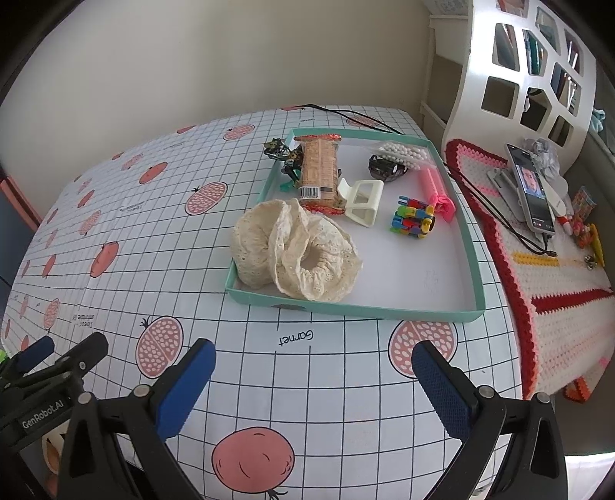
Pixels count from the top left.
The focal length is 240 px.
- pixel of the green-black toy: 286,158
- d(the biscuit pack near 320,171, the point at 145,338) (centimetres): 26.0
